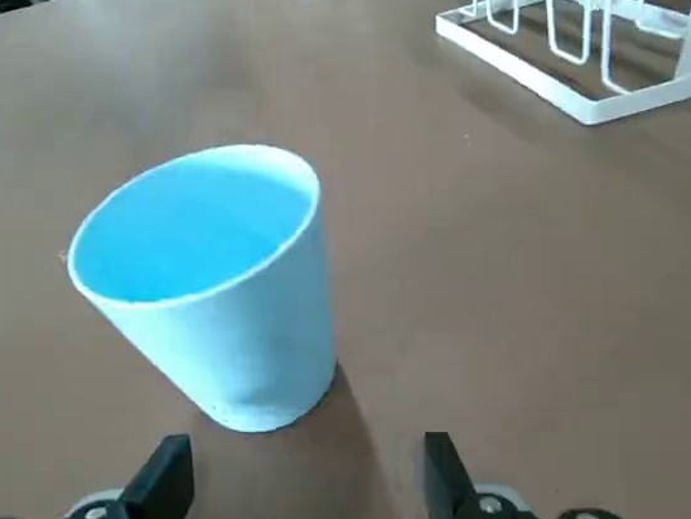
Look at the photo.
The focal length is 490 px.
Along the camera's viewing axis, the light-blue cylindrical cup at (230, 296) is 120 mm out.
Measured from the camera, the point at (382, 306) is 216 mm away.
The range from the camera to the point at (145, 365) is 213 mm.
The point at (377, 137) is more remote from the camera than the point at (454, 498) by 223 mm.
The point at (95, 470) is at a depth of 179 mm.
